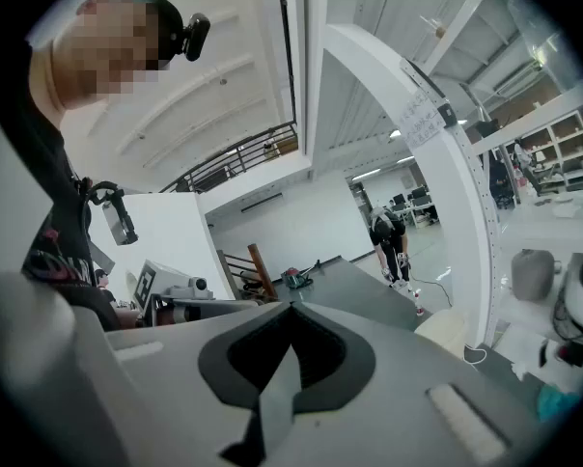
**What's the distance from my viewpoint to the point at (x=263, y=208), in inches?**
approximately 161.5 inches

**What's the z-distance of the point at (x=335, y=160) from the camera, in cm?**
approximately 363.1 centimetres

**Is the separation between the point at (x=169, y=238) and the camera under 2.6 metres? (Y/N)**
Y

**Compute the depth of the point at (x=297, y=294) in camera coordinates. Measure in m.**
approximately 2.885 metres

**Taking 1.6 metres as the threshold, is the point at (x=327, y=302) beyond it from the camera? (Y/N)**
Y

